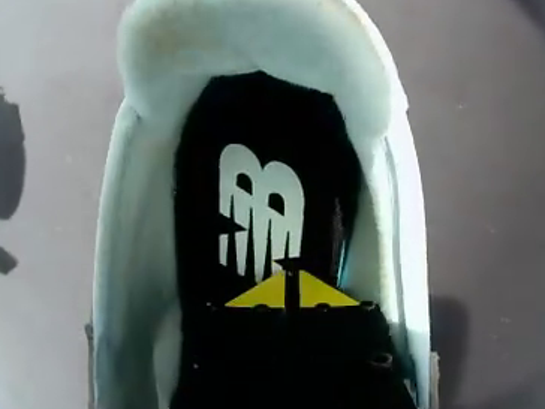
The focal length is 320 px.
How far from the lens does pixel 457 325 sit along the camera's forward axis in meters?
0.151

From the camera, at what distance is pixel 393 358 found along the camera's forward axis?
0.072 metres

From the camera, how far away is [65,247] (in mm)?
165

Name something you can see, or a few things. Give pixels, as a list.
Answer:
- black insole (259,174)

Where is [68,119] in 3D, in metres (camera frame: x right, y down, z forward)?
(-0.128, -0.047, 0.162)

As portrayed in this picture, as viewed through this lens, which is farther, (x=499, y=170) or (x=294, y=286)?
(x=499, y=170)

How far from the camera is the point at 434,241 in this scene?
150 millimetres

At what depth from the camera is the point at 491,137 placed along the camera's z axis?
0.478ft

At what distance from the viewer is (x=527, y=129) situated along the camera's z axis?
0.143 meters

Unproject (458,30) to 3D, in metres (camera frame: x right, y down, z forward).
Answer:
(0.112, -0.100, 0.144)

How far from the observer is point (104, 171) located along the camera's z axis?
16.1cm

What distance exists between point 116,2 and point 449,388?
1.074 ft

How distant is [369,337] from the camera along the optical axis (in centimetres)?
7.7

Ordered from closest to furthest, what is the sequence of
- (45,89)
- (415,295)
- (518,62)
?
(415,295) → (518,62) → (45,89)

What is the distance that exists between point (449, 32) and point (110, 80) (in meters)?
0.205

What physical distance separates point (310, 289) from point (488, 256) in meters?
0.120

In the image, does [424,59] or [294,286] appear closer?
[294,286]

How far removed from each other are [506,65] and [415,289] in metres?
0.167
